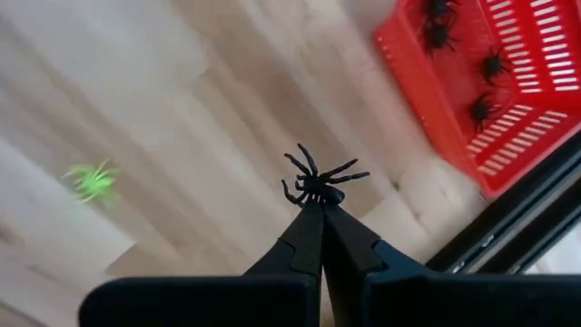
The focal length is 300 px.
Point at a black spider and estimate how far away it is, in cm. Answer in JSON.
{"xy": [493, 63], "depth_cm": 24.4}
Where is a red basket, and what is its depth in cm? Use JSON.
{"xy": [529, 27], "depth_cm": 21.7}
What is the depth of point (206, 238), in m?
0.227
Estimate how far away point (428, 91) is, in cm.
19.5
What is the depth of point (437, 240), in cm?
28.3
